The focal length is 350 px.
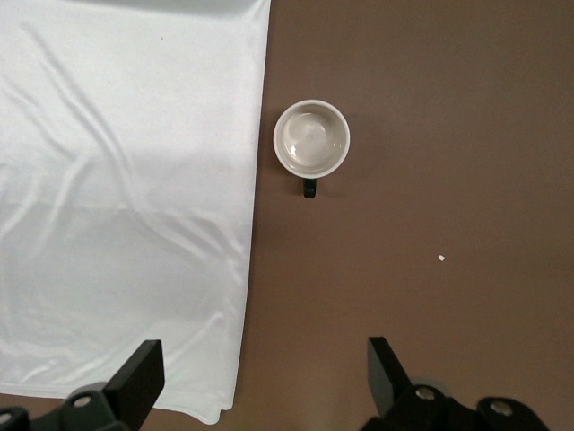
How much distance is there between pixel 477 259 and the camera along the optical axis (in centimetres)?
54.2

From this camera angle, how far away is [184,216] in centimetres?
54.2

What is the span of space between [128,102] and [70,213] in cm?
20.2

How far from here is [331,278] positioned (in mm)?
559

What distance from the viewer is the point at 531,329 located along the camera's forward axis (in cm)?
56.7

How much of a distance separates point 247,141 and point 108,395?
43.4cm

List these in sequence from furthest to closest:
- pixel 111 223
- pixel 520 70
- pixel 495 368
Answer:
pixel 495 368 > pixel 111 223 > pixel 520 70

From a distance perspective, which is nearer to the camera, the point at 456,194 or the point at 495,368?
the point at 456,194

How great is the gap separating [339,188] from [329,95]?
13.4cm

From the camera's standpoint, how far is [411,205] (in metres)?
0.53

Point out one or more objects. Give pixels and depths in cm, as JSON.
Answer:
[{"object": "white mug", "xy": [311, 136], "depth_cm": 50.8}]

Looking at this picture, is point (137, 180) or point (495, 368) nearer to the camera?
point (137, 180)

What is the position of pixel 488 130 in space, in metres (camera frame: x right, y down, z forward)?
(0.287, -0.124, 0.496)

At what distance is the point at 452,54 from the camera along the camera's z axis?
475 mm

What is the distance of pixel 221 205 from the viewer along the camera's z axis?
535 millimetres

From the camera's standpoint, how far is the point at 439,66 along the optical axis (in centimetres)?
47.9

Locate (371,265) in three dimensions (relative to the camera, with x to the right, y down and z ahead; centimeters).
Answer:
(13.1, 7.7, 55.1)

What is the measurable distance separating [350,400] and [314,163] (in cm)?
42.2
